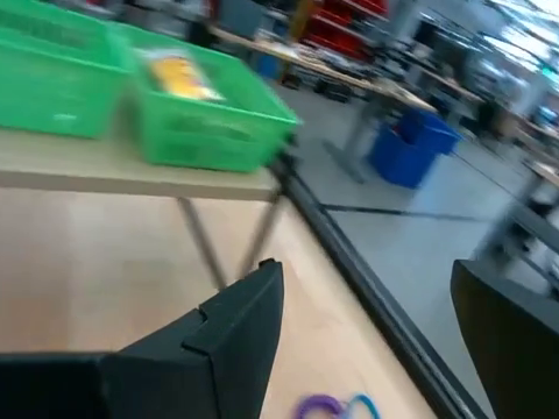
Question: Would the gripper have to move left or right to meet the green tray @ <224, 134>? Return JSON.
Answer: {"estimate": "left"}

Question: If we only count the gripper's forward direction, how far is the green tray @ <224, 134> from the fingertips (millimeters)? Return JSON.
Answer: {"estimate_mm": 180}

